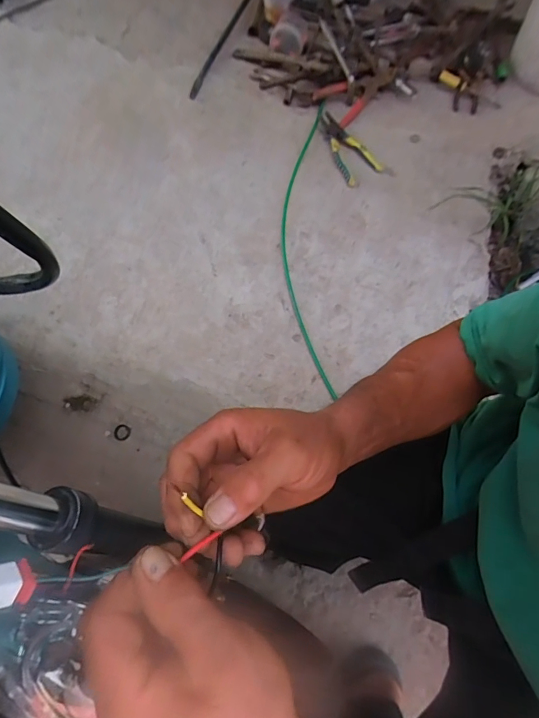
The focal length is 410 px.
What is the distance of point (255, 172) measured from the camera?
3.170ft

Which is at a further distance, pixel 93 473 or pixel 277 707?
pixel 93 473

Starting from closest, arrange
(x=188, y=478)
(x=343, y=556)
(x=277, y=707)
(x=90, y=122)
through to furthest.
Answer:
(x=277, y=707) → (x=188, y=478) → (x=343, y=556) → (x=90, y=122)

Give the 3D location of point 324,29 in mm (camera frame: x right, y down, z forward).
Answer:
(151, -903, 1118)

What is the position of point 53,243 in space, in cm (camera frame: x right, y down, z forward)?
(-50.3, -26.8, 94.8)

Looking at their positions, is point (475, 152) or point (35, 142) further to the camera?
point (35, 142)

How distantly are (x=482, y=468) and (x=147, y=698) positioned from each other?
431 mm

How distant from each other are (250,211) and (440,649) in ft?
2.81

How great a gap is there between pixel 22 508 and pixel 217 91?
1.10 meters

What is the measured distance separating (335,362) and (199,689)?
0.70m

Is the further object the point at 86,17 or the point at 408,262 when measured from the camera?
the point at 86,17

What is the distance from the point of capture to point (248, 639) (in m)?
0.18

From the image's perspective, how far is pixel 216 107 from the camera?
1.03m

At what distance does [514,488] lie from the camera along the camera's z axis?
1.176ft

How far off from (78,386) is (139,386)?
14.0 centimetres

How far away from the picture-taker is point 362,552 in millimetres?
449

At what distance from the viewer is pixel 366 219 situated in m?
0.93

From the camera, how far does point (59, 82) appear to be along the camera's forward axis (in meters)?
1.07

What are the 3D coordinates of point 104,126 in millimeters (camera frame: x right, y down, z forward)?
(-421, -594, 1039)

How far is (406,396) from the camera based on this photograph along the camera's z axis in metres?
0.36

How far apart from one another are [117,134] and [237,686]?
1178mm

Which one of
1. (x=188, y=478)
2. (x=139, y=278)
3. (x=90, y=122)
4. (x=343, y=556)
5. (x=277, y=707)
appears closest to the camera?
(x=277, y=707)

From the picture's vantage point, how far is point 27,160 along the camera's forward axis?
103.5cm
